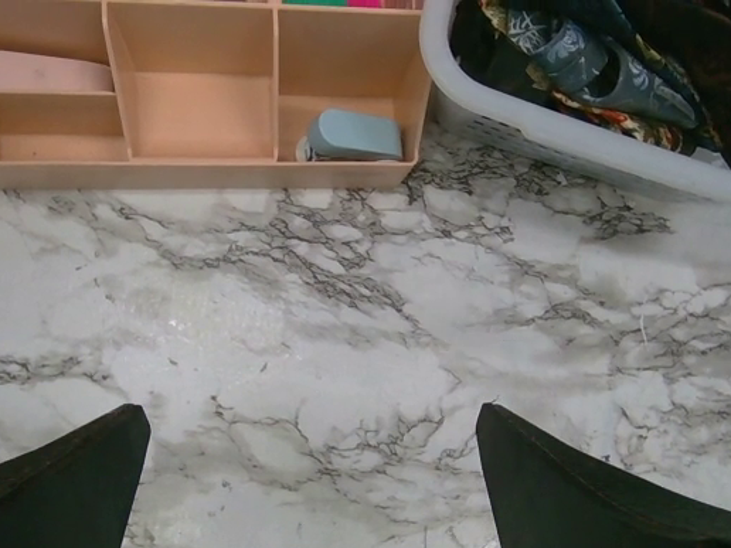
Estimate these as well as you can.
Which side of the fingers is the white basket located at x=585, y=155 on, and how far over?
Right 13.2 cm.

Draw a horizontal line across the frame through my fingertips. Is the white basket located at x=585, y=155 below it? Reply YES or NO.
NO.

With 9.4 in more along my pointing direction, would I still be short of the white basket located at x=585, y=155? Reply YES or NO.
NO.

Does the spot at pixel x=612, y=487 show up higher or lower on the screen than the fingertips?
Lower.

